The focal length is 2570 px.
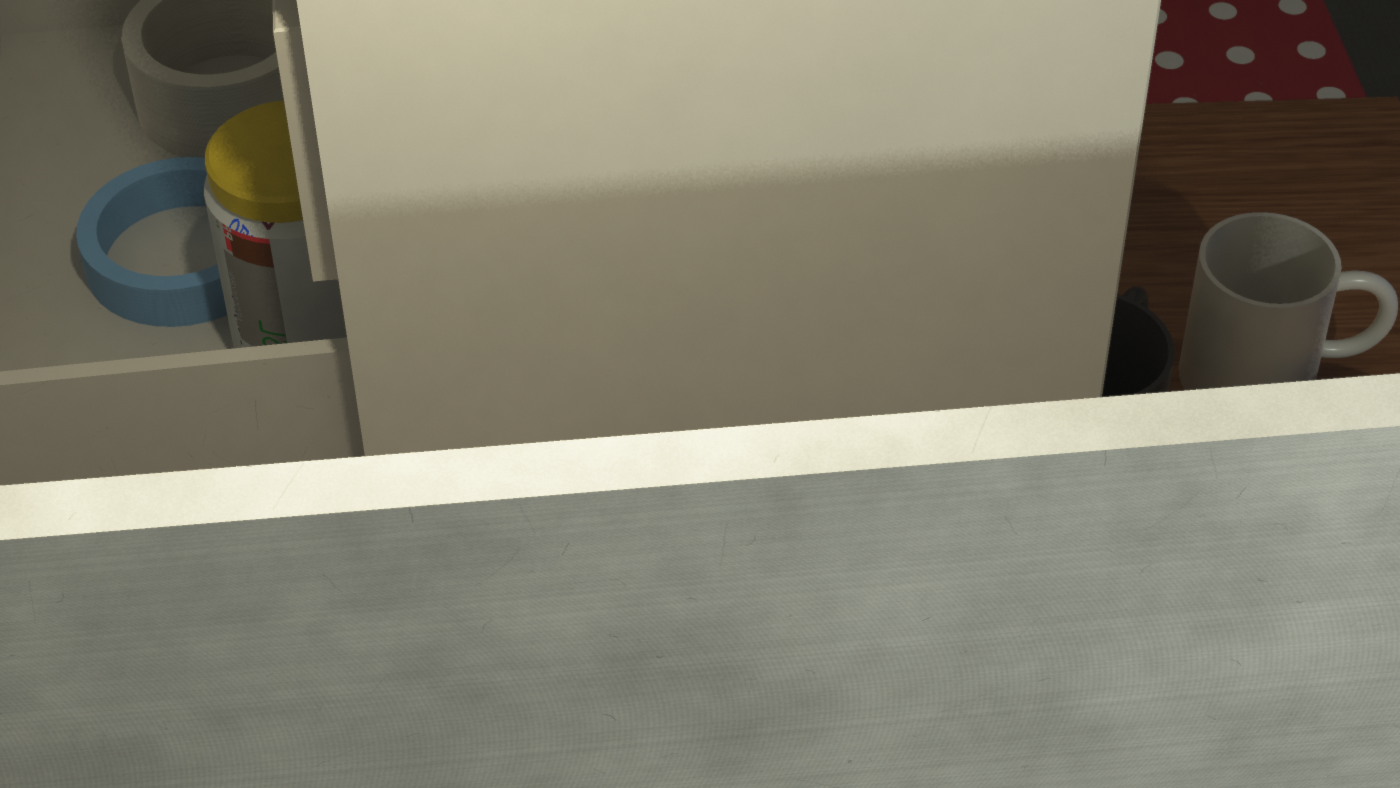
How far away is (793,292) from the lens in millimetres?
1035

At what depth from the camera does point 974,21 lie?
948 millimetres

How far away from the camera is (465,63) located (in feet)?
3.052

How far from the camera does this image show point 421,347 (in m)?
1.029

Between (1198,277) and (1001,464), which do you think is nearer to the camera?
(1001,464)

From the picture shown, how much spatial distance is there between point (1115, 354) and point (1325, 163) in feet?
0.858

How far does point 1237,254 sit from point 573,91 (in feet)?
1.833

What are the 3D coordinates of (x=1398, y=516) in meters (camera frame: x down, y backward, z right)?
(0.035, -0.744, 0.202)

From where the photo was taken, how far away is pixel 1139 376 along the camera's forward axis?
1353mm

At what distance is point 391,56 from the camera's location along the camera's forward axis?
36.36 inches

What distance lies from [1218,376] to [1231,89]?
0.930 feet

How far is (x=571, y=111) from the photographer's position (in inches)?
37.51

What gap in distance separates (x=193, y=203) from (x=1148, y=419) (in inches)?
26.60

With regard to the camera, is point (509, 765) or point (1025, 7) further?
point (1025, 7)

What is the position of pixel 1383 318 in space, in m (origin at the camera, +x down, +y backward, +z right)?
(-0.040, -1.373, 0.365)

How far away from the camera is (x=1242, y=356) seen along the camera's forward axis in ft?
4.436

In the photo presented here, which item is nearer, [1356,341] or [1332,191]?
[1356,341]
